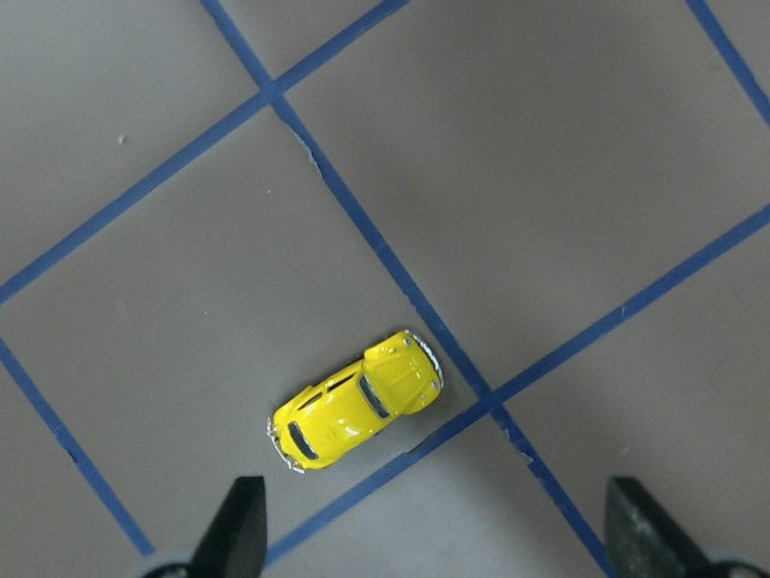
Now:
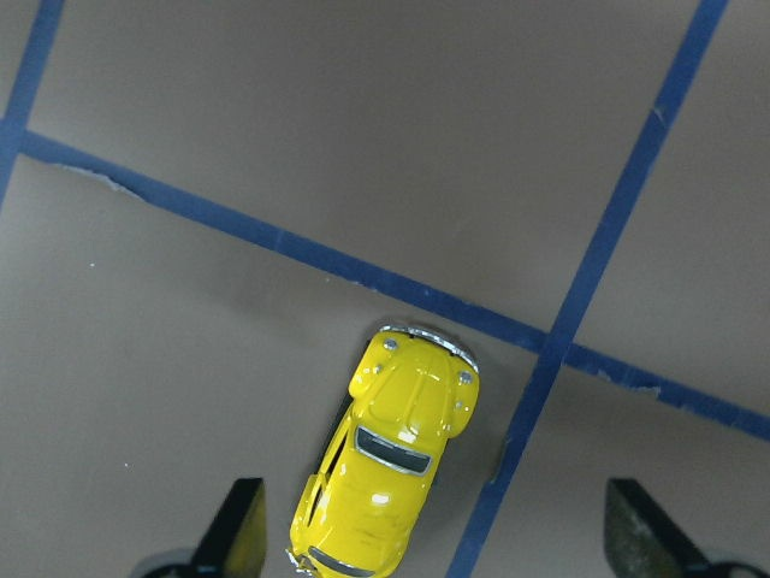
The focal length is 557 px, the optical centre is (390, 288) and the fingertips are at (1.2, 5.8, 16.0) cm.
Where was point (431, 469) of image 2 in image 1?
[386, 420]
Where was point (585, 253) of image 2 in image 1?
[539, 360]
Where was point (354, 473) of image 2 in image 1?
[347, 395]
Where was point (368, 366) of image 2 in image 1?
[386, 346]
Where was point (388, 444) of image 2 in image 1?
[373, 393]
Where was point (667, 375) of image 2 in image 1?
[541, 455]
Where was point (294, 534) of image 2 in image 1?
[280, 412]
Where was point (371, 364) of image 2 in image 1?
[389, 346]
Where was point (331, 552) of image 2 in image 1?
[305, 430]
